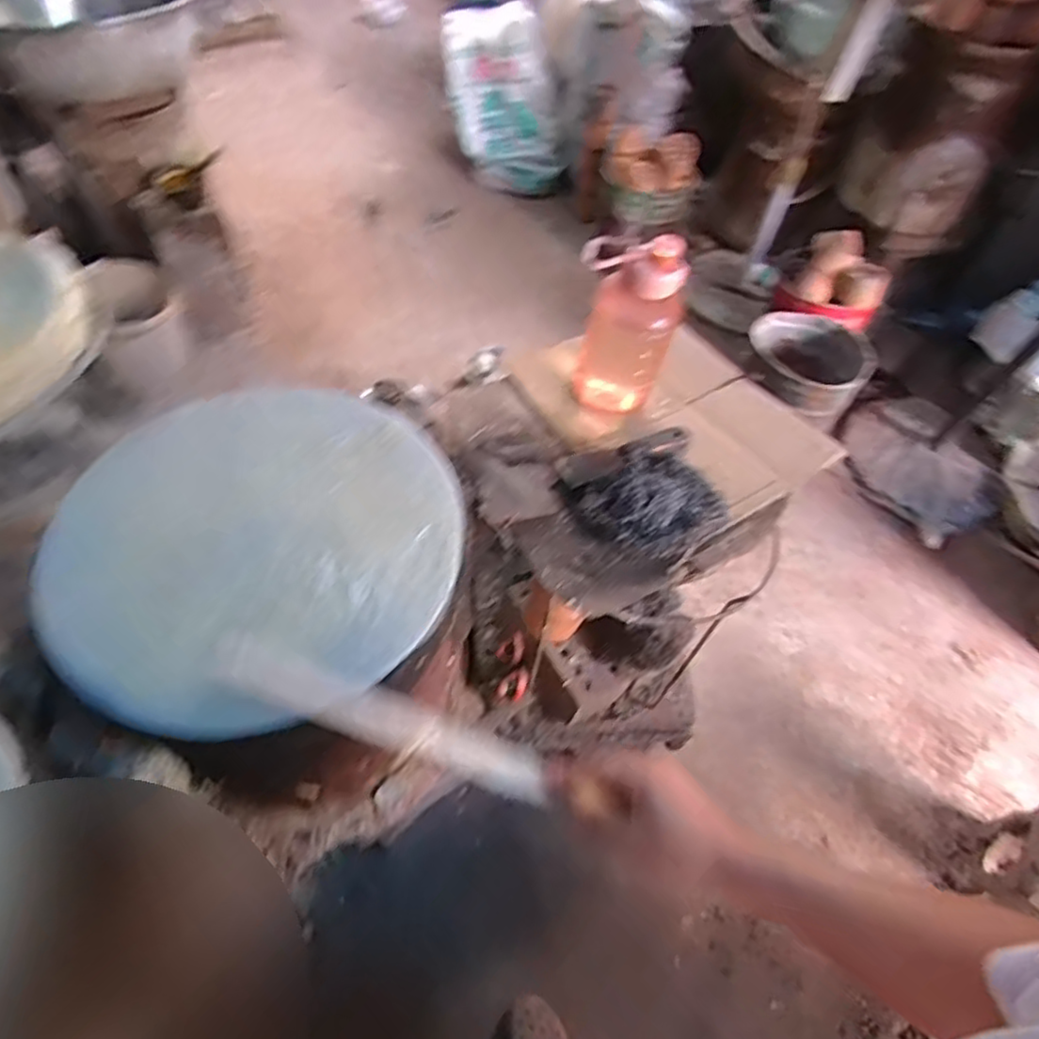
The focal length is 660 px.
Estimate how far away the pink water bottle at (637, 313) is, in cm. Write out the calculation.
Endpoints: (664, 234), (605, 414)
Real size ≈ 24.3 cm
Size in pixels = √((664 − 605)² + (414 − 234)²) = 189 px
Distance = focal length × real size ÷ size in pixels = 660 × 24.3 ÷ 189 = 84.9 cm
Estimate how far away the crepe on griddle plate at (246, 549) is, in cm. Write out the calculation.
Endpoints: (33, 563), (463, 563)
Real size ≈ 40.4 cm
Size in pixels = 463 − 33 = 430 px
Distance = focal length × real size ÷ size in pixels = 660 × 40.4 ÷ 430 = 62.0 cm
